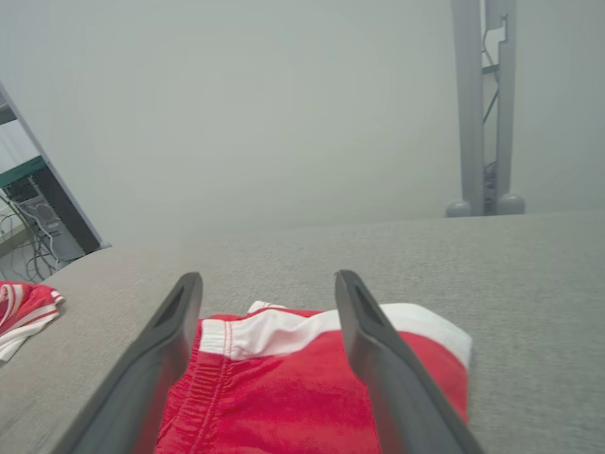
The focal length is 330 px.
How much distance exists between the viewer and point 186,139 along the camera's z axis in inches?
27.69

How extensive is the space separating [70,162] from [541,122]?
3.335 feet

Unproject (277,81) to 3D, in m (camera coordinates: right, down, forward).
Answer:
(-0.046, -0.252, 0.592)

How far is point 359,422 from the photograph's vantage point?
13.2 centimetres

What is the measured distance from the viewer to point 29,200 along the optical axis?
145.4 cm

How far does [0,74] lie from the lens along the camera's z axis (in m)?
0.74

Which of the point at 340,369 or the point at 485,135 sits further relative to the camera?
the point at 485,135

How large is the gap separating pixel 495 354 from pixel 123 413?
0.636ft

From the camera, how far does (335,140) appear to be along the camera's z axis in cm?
61.9

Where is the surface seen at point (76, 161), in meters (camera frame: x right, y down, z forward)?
(-0.596, -0.177, 0.827)

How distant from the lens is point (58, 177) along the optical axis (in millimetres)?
876

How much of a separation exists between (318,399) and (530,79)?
1.796 ft

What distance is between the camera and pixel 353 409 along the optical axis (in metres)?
0.14

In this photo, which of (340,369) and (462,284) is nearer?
(340,369)

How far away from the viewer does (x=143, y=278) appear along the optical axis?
0.39 metres

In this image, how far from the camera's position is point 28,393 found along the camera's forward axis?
0.25 m

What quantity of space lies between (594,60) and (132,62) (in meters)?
0.74

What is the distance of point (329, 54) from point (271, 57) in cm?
9.8

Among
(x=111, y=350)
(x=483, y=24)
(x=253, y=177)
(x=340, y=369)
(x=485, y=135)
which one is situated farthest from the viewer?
(x=253, y=177)

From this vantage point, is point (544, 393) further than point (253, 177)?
No

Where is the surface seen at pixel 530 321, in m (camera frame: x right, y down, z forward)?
(0.132, 0.055, 0.202)

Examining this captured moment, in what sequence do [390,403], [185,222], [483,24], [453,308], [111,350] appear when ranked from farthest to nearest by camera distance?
[185,222] > [483,24] > [111,350] > [453,308] > [390,403]

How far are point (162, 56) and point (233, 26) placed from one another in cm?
16.1
